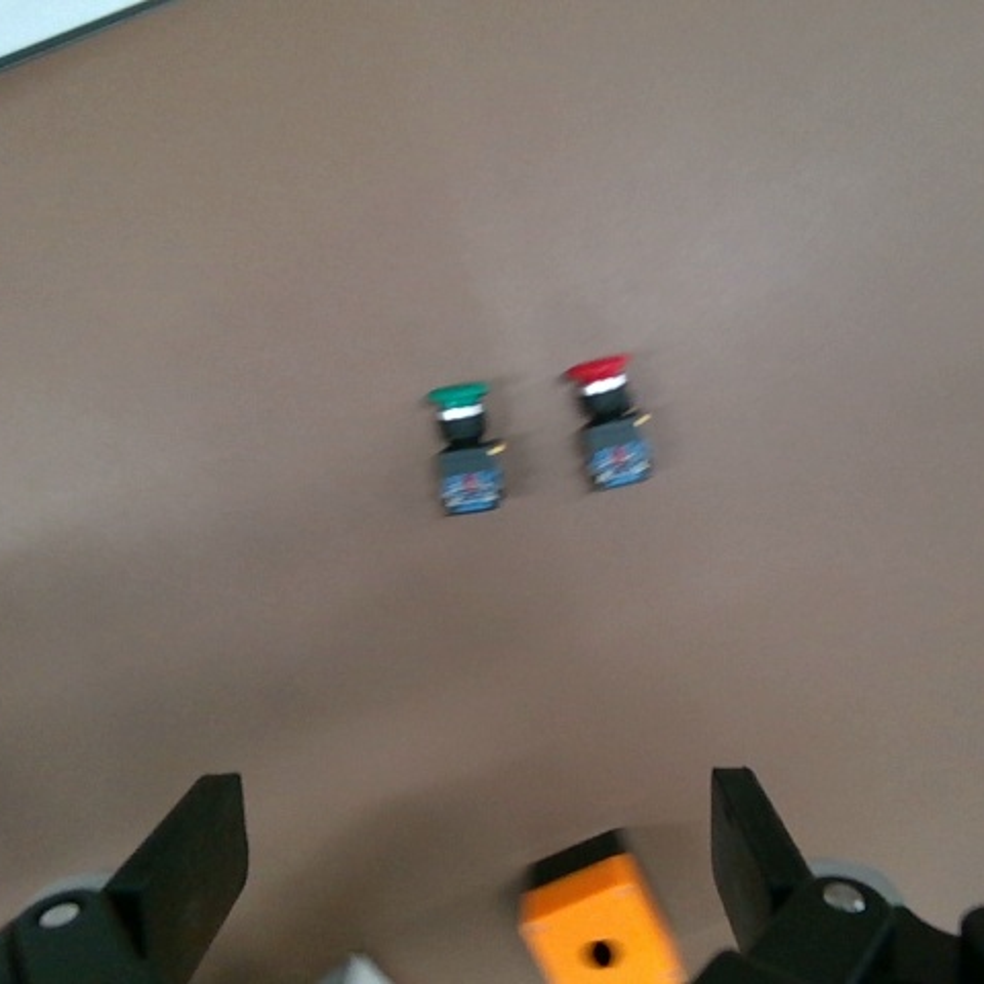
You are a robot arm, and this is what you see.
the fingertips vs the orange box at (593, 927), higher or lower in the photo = higher
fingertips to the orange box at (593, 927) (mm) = 396
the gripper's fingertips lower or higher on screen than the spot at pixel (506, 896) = higher
